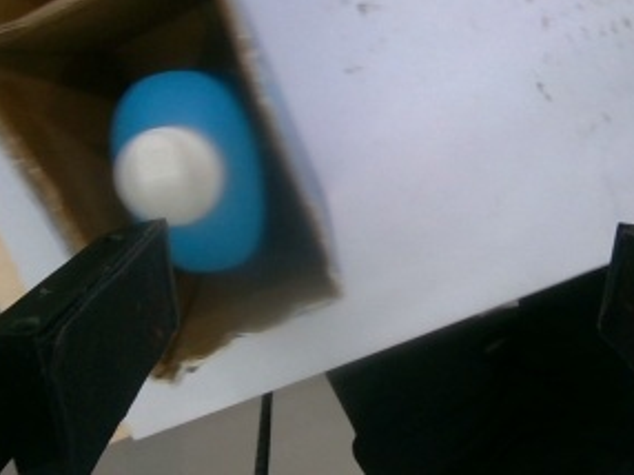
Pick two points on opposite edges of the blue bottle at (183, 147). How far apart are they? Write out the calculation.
Actual span ≈ 8.3 cm
Edges: (171, 71), (204, 271)
Span in the image = √((204 − 171)² + (271 − 71)²) = 203 px
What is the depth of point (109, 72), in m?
0.308
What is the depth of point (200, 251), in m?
0.196
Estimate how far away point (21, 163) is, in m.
0.183
